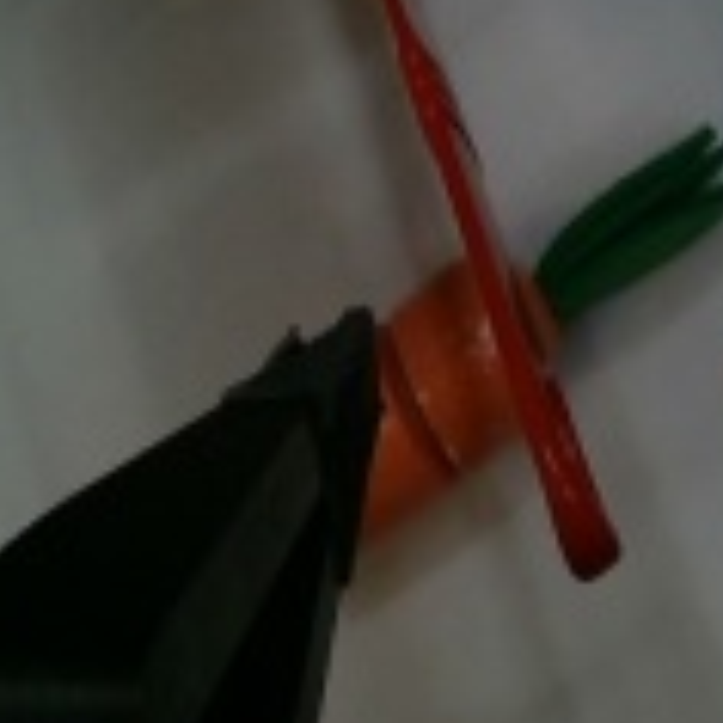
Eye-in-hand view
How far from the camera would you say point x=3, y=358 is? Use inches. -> 13.0 inches
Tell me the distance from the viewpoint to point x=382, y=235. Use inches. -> 11.2 inches
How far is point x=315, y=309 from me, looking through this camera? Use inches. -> 11.5 inches
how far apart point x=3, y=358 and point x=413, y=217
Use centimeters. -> 14.1 centimeters
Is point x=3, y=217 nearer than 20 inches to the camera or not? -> yep
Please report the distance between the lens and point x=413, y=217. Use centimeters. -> 28.2 centimeters
